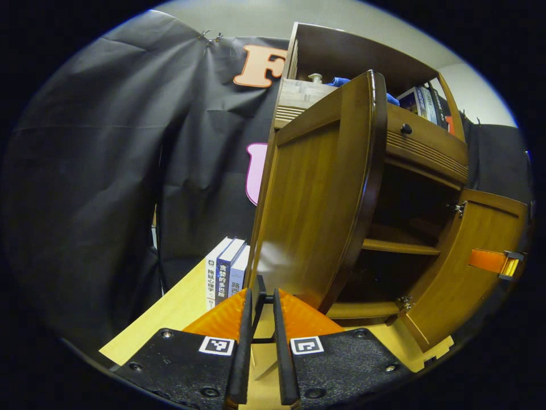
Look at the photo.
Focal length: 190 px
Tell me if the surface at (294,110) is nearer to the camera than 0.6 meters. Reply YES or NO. YES
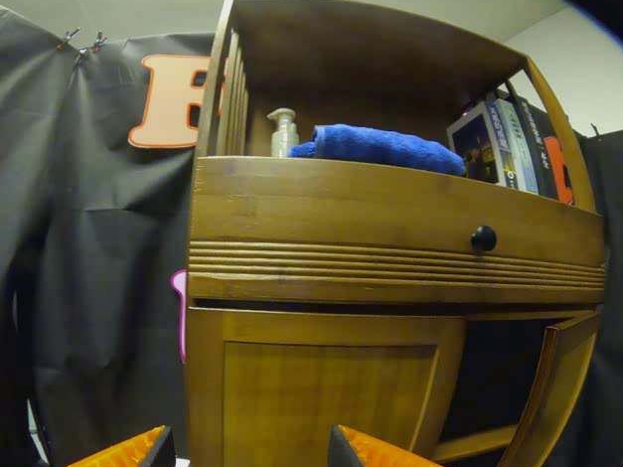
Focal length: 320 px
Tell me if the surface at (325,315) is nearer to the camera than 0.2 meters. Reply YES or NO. NO
